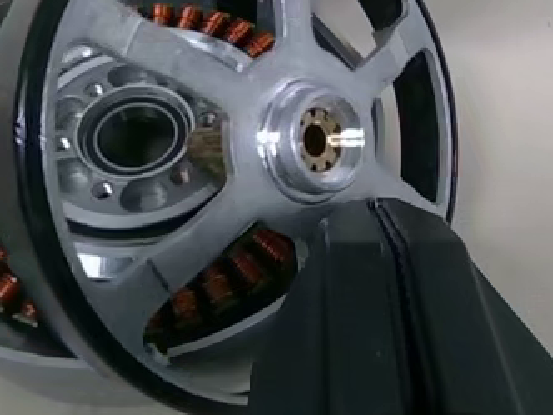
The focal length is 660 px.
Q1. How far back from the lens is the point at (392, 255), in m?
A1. 0.077

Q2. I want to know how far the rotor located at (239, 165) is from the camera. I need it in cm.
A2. 9.1

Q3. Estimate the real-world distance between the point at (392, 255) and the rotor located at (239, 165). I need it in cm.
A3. 2.6

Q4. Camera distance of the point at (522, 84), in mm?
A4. 152

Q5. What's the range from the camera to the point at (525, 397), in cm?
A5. 6.3

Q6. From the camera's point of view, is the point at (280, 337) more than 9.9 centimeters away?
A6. no

